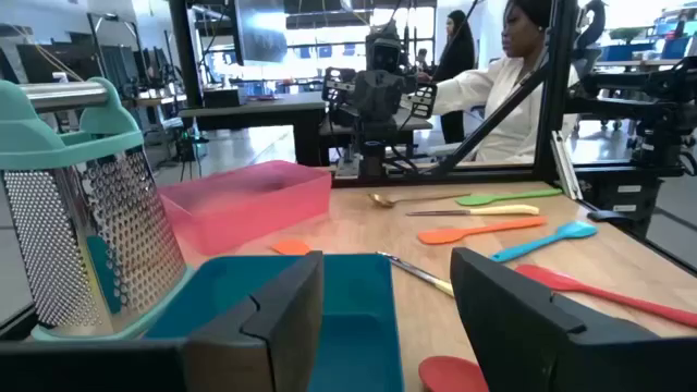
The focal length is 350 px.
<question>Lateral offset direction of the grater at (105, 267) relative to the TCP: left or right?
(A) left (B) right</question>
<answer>(A) left</answer>
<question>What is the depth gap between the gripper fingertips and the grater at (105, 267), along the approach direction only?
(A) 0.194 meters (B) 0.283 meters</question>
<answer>(A) 0.194 meters</answer>
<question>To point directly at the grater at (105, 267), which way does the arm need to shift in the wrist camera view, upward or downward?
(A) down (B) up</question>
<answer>(A) down</answer>
